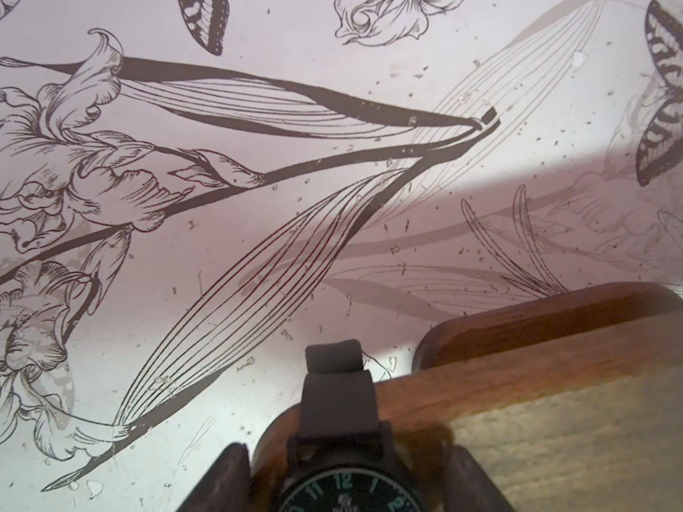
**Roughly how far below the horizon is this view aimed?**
86°

